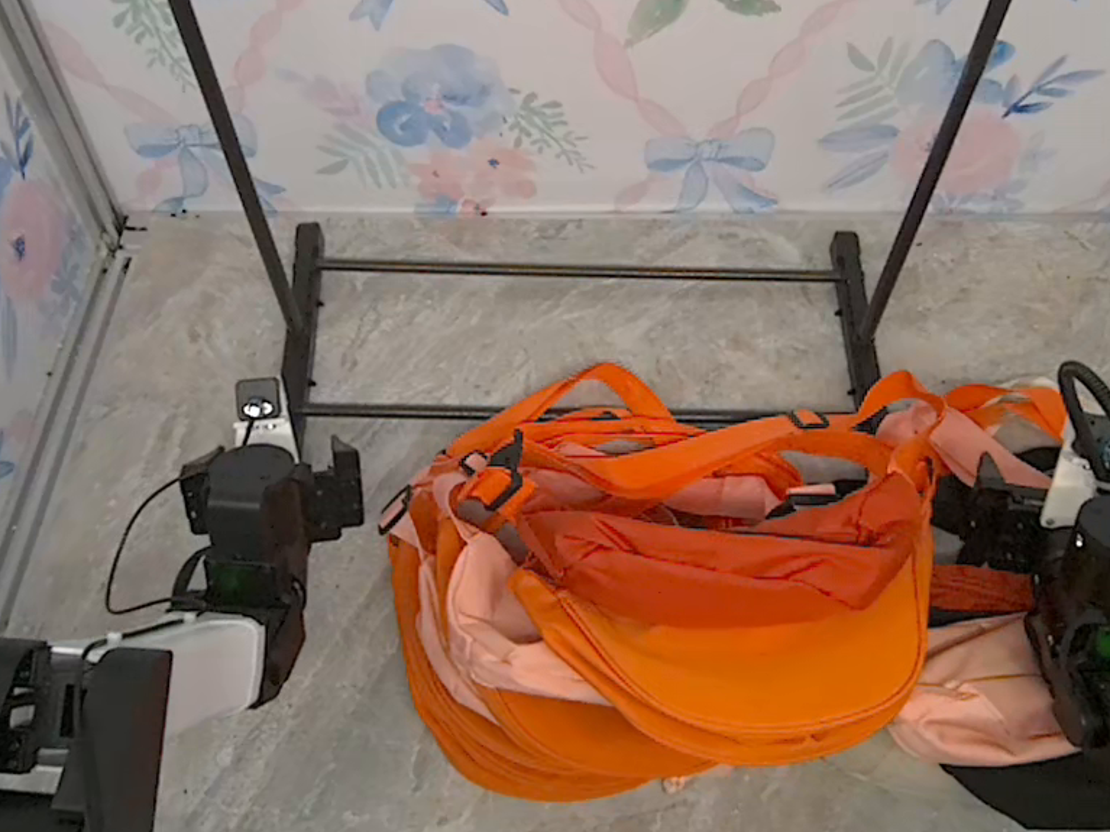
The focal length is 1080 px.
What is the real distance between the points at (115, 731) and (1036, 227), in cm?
110.2
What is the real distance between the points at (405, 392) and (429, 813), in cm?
40.5
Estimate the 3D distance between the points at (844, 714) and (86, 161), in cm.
96.8
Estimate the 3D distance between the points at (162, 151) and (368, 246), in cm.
25.0
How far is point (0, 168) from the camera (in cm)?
106.2
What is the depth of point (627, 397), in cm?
106.5
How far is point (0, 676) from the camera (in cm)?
48.3
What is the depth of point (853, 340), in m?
1.108
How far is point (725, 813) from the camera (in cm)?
83.7
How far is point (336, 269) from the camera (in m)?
1.194
